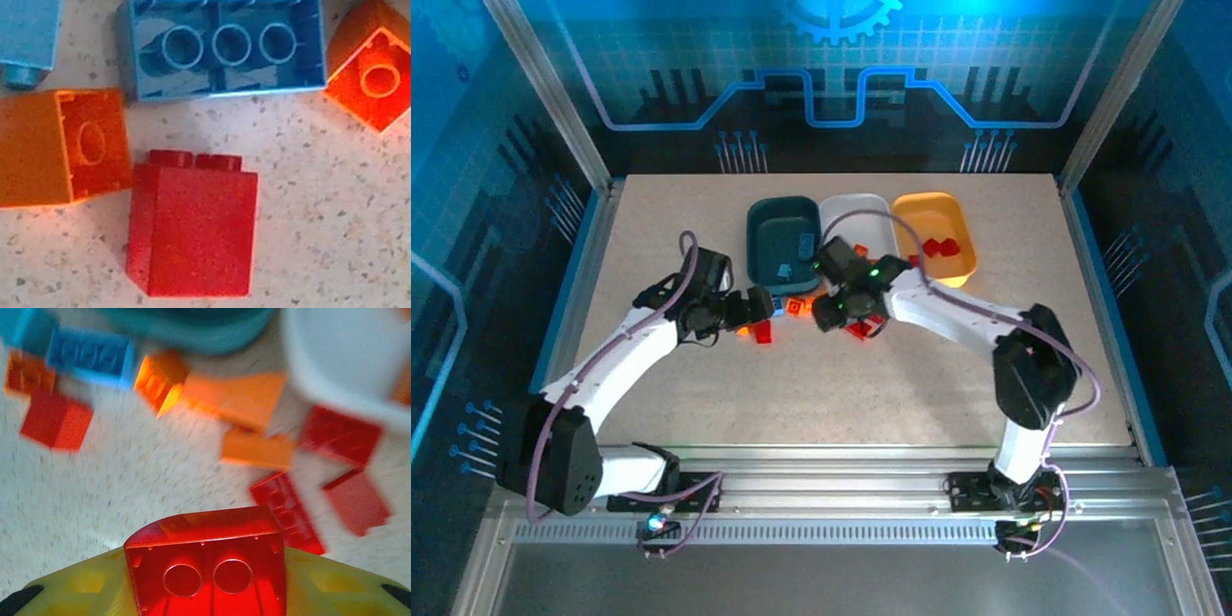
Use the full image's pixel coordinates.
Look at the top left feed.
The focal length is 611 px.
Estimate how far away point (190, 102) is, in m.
0.208
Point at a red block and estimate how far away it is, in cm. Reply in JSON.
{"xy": [193, 221], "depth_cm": 17.8}
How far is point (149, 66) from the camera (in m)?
0.186
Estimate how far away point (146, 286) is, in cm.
17.8
